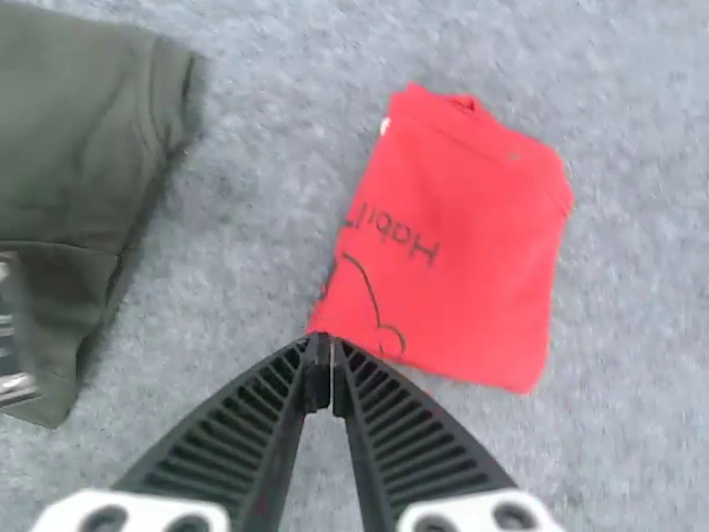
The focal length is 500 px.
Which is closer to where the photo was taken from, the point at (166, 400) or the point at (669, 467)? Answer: The point at (166, 400) sits closer.
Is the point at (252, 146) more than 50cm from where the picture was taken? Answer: no
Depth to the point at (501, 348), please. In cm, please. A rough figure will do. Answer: Approximately 32cm.
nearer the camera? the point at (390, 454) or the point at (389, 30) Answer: The point at (390, 454) is closest.
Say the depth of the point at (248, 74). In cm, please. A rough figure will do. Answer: About 31cm from the camera.
